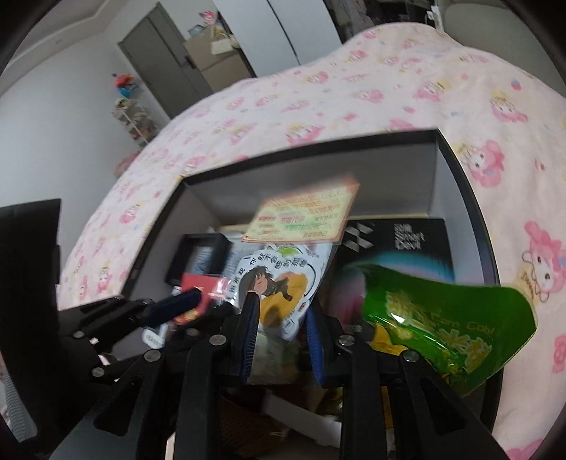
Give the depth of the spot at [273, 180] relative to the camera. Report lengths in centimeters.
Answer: 22.6 cm
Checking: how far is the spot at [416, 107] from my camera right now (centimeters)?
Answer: 29.9 cm
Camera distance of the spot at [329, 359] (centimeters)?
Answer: 7.3 cm
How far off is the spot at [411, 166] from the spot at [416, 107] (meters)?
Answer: 0.274 m
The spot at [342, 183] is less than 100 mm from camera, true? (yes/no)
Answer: no
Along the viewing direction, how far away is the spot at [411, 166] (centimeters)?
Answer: 16.5 cm
